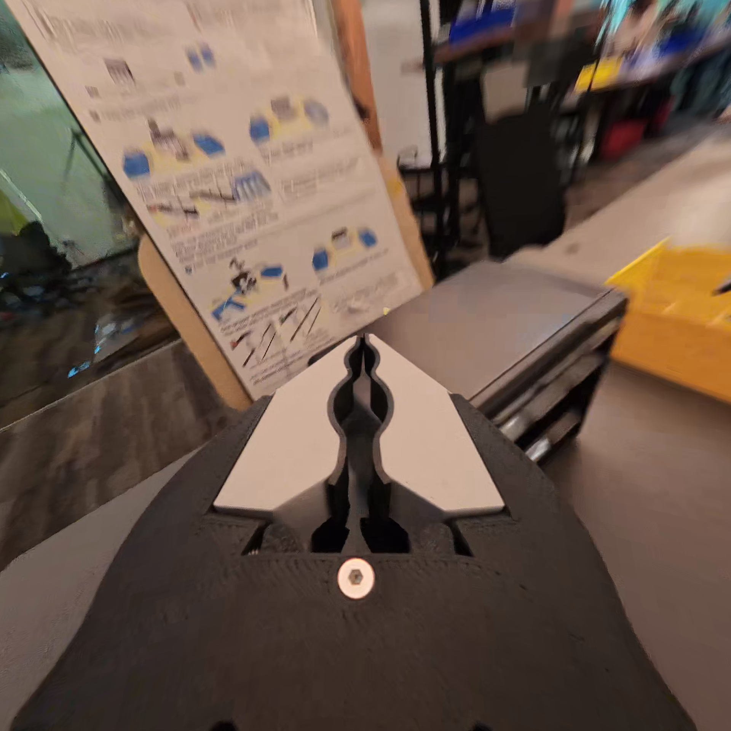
(1) which one is more distant the surface at x=500, y=258 or the surface at x=55, y=79
1) the surface at x=55, y=79
2) the surface at x=500, y=258
Solution: 2
(2) Say how far the surface at x=676, y=115 is from the surface at x=192, y=74.
1) 662 cm
2) 184 cm
3) 282 cm
4) 432 cm
Solution: 1
(3) Please tell me the depth of the surface at x=676, y=115 as seen from the camera.
1) 875 cm
2) 417 cm
Solution: 2
(4) What distance separates the surface at x=729, y=118 from the surface at x=500, y=258?
1) 18 cm
2) 64 cm
3) 122 cm
4) 34 cm
Solution: 3
